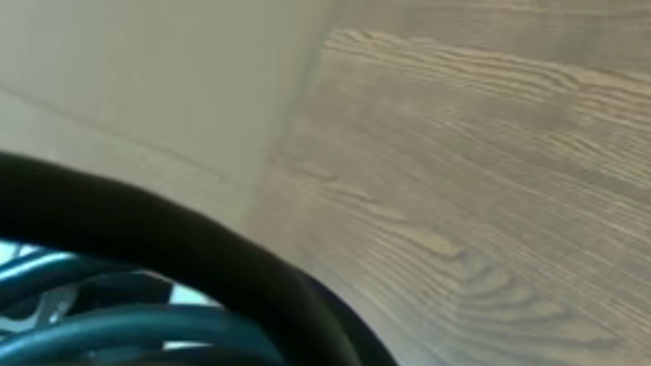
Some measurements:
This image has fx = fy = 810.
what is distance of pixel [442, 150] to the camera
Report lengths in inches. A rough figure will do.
approximately 27 in
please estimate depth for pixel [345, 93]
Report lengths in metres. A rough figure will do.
approximately 0.91 m
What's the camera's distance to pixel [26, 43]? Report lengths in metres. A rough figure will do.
approximately 0.92 m
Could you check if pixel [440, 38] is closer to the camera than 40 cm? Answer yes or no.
no
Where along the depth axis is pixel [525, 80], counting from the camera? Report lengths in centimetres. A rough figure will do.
approximately 63 cm
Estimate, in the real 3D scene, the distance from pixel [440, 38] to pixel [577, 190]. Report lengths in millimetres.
approximately 281 mm
